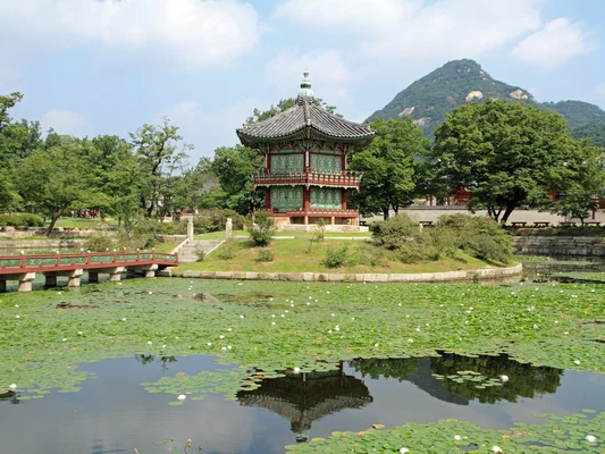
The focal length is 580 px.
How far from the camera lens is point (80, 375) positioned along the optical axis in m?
12.4

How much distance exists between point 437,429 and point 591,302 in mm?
16132

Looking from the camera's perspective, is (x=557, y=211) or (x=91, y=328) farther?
(x=557, y=211)

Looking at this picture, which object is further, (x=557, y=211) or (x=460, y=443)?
(x=557, y=211)

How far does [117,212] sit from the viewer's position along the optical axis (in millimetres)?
60821

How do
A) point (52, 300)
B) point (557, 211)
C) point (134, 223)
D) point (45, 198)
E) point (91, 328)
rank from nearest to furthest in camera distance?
point (91, 328), point (52, 300), point (134, 223), point (45, 198), point (557, 211)

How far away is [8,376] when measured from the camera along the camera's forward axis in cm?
1202

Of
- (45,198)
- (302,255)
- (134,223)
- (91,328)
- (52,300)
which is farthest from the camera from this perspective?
(45,198)

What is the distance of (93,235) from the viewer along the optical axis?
130 ft

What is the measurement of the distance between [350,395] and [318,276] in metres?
21.1

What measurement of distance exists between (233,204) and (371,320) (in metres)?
42.1

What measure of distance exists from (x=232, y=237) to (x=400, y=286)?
14.4 meters

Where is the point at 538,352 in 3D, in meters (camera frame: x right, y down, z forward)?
(6.00, 3.19, 14.70)

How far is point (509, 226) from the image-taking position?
6927cm

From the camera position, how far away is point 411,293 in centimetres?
2598

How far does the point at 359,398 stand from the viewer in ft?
37.7

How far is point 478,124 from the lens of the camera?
65910 mm

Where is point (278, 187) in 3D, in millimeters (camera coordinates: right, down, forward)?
(-2018, -3311, 48606)

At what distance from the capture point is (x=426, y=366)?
1370 cm

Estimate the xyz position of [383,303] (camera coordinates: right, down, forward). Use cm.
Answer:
(321, 305, 2294)

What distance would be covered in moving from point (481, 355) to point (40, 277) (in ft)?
88.1

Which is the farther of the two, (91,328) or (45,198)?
(45,198)

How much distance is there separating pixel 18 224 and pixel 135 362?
55422 millimetres
